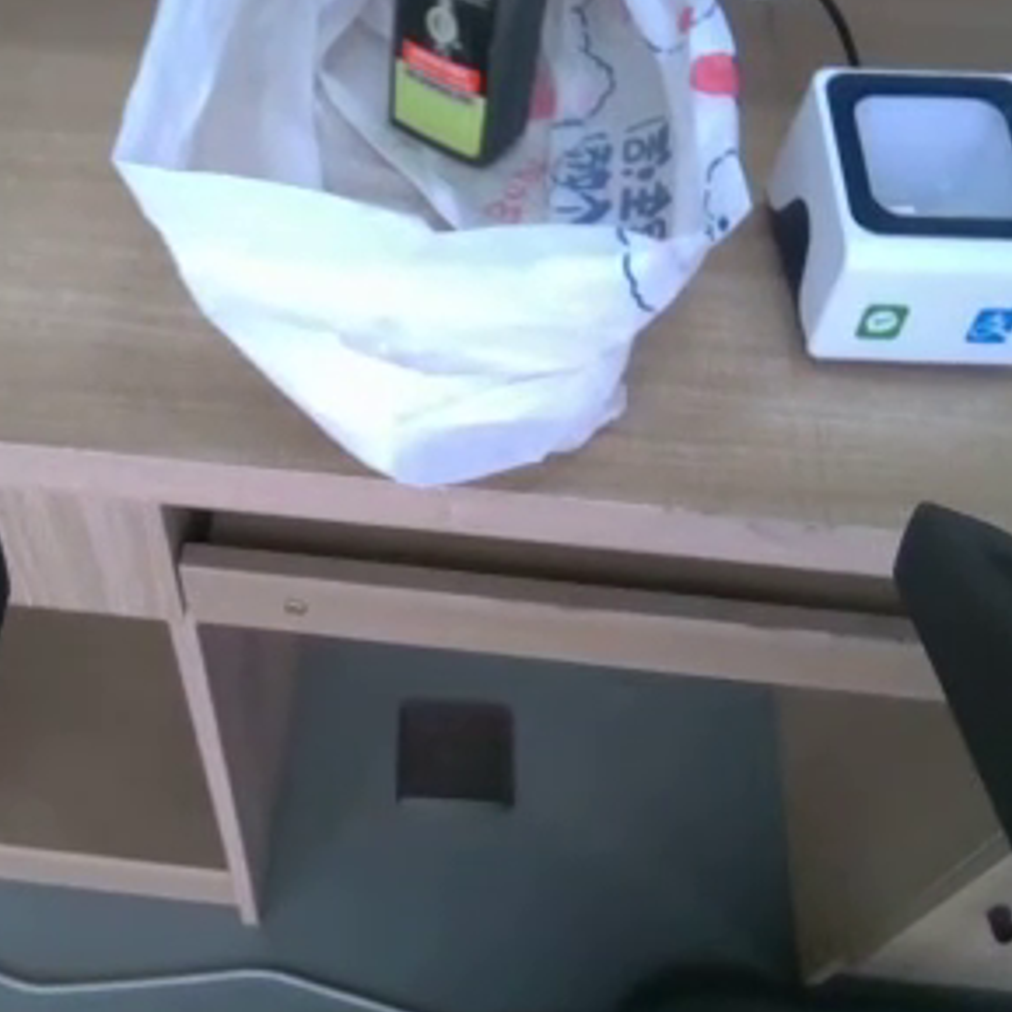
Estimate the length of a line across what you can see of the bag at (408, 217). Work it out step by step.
True size ≈ 22.2 cm
Endpoints: (148, 217), (740, 217)
Size in pixels = 740 − 148 = 592 px
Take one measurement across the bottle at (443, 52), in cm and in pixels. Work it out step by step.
True size ≈ 6.5 cm
Endpoints: (392, 48), (539, 60)
Size in pixels = √((539 − 392)² + (60 − 48)²) = 147 px
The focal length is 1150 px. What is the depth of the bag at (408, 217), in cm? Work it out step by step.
Depth = focal length × true size ÷ size in pixels = 1150 × 22.2 ÷ 592 = 43.1 cm
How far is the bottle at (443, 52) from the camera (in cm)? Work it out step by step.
Depth = focal length × true size ÷ size in pixels = 1150 × 6.5 ÷ 147 = 50.9 cm
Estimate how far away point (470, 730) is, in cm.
115.0
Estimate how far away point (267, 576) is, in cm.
52.8
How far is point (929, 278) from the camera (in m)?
0.44
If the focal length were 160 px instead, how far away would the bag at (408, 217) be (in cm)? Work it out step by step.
Depth = focal length × true size ÷ size in pixels = 160 × 22.2 ÷ 592 = 6.0 cm
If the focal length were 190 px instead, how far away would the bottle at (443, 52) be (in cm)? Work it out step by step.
Depth = focal length × true size ÷ size in pixels = 190 × 6.5 ÷ 147 = 8.4 cm
